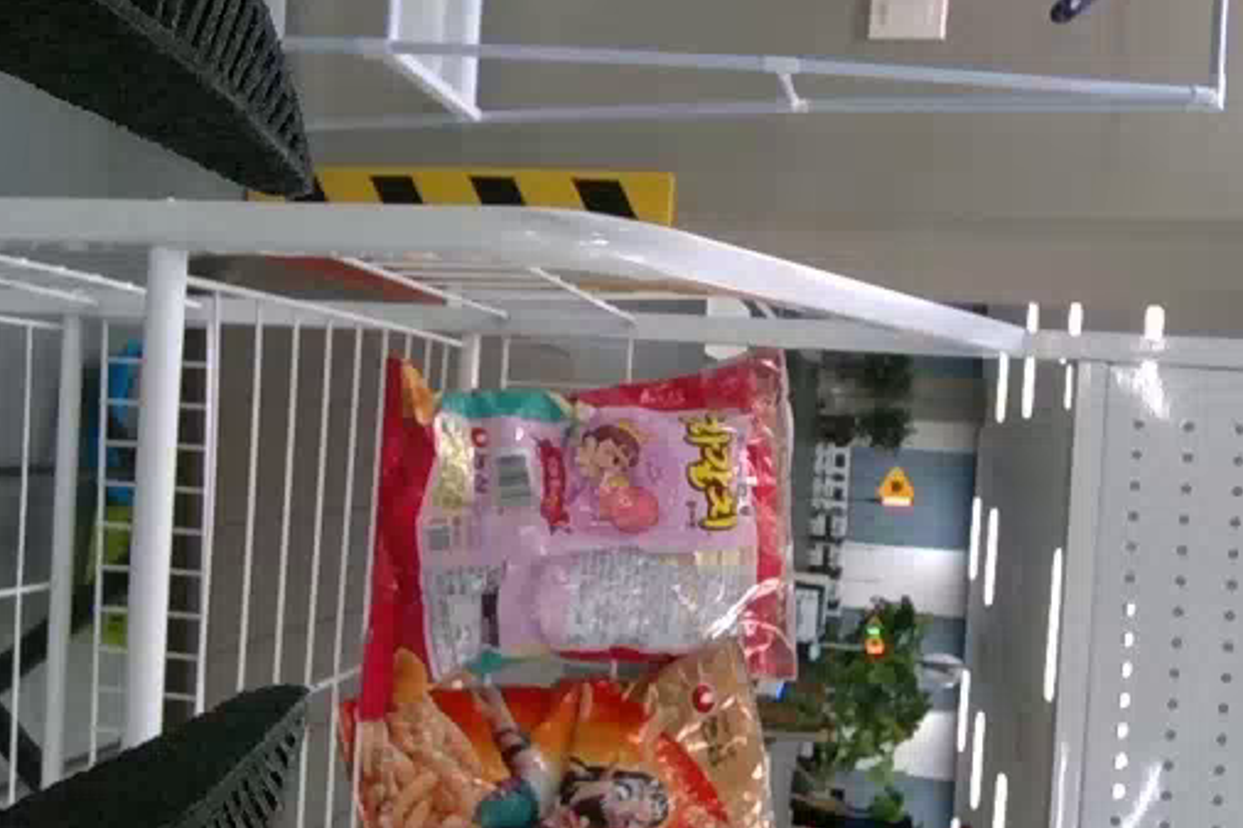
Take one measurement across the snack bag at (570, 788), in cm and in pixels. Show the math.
Physical span ~ 20.3 cm
Opposite edges: (363, 825), (764, 755)
Span in the image = sqrt((764 - 363)**2 + (825 - 755)**2) = 407 px
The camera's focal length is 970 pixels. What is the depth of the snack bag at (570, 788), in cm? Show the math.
Depth = focal length * physical span / span in the image = 970 * 20.3 / 407 = 48.4 cm
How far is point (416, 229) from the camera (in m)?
0.282
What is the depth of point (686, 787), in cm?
48.7
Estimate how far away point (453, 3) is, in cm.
142.4
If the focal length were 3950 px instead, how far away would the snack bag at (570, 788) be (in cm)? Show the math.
Depth = focal length * physical span / span in the image = 3950 * 20.3 / 407 = 197.0 cm
